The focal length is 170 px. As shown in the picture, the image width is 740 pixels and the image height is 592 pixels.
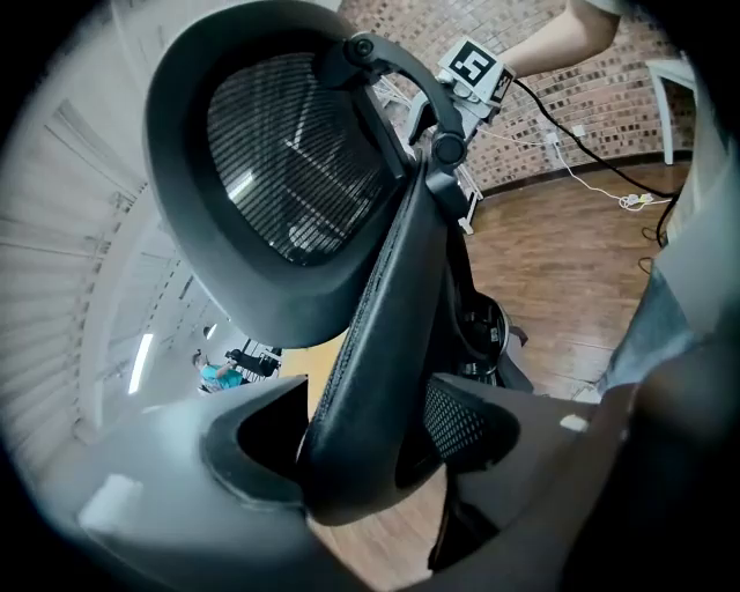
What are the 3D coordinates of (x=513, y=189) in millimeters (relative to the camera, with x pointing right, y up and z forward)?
(1517, 1103, 1382)

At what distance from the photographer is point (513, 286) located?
0.99 meters

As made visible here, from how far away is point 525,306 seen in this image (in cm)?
86.0

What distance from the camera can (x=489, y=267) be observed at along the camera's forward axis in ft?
3.99

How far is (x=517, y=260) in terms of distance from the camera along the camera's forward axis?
1.05 meters

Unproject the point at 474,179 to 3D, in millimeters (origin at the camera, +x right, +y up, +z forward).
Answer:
(1159, 1267, 1587)

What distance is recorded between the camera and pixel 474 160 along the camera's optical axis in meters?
1.40

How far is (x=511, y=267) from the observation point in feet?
3.48

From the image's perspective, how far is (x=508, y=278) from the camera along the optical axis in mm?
1047

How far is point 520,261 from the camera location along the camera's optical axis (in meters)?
1.02

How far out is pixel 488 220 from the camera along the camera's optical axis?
1462mm
